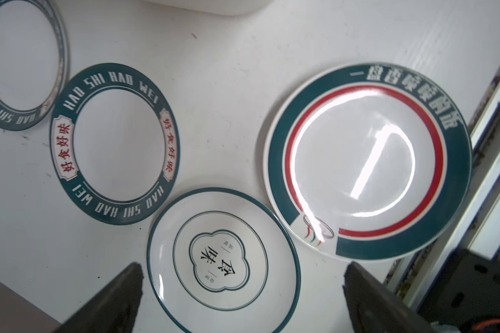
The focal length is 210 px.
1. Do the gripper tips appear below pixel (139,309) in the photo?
No.
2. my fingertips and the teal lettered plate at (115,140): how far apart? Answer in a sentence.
The straight-line distance between the gripper tips and the teal lettered plate at (115,140) is 242 millimetres.
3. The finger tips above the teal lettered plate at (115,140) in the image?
No.
